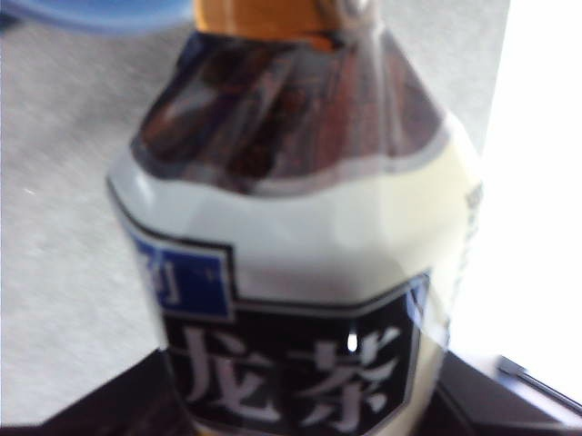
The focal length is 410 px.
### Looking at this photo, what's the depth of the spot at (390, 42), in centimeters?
30 cm or so.

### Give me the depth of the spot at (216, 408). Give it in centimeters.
It's about 7 cm away.

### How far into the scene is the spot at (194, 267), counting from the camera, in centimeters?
Its depth is about 5 cm.

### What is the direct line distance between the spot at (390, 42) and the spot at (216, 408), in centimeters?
approx 29 cm

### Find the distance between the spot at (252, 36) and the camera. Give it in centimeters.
The spot at (252, 36) sits about 7 cm away.

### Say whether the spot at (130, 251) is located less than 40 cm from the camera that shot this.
Yes.

